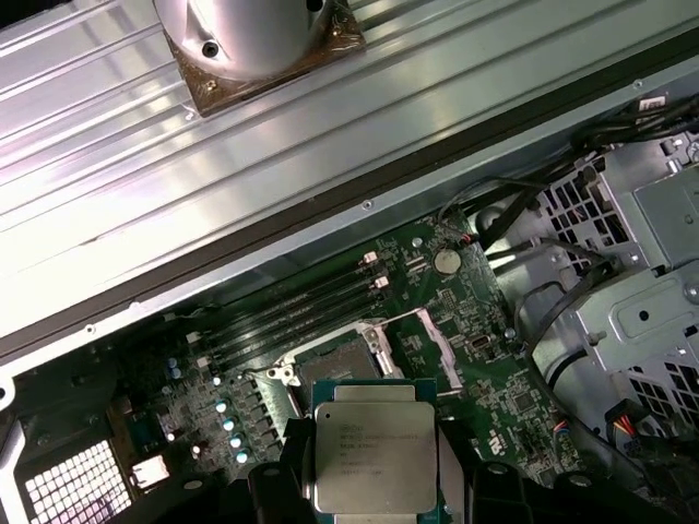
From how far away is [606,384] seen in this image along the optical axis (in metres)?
0.343

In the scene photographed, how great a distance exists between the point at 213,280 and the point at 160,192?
225mm

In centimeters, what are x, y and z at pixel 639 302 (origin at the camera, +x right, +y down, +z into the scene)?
(17.3, 2.1, 25.5)

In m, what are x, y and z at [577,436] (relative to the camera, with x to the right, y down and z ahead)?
(0.179, 0.133, 0.337)

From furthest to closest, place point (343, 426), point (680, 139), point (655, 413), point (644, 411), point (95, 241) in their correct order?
point (95, 241) > point (655, 413) > point (644, 411) > point (680, 139) > point (343, 426)

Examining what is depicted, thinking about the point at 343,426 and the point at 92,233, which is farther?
the point at 92,233

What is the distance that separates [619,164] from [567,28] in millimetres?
190

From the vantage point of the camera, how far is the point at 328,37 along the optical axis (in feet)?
1.236

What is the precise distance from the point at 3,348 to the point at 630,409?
0.362 metres

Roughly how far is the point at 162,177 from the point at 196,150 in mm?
38

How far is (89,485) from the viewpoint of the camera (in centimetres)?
26.7

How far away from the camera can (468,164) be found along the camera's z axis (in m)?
0.197

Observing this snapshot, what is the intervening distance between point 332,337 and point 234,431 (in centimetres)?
10.5

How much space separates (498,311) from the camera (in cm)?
33.7

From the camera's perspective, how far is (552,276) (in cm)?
35.2

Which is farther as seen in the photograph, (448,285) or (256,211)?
(256,211)

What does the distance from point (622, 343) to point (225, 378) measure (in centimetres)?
27.5

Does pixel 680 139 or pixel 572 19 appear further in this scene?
pixel 572 19

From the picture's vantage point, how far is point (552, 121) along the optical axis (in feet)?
0.648

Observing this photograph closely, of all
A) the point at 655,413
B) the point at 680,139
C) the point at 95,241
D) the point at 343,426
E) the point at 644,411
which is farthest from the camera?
the point at 95,241

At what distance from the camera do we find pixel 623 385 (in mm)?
342

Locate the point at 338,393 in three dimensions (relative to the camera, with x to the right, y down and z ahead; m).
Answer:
(-0.004, 0.045, 0.153)

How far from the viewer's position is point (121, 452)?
30.6cm
